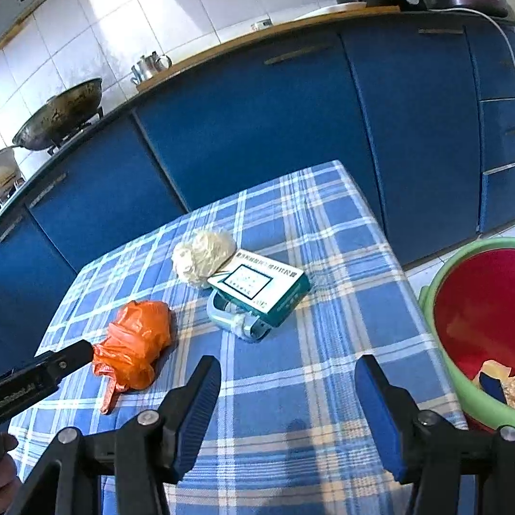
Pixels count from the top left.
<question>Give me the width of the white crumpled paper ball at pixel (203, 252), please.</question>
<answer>Roughly 6.3 cm.</answer>
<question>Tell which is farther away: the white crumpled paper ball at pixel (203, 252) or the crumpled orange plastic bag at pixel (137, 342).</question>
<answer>The white crumpled paper ball.</answer>
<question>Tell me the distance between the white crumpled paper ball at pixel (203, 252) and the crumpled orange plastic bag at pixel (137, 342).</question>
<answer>Roughly 10.5 cm.</answer>
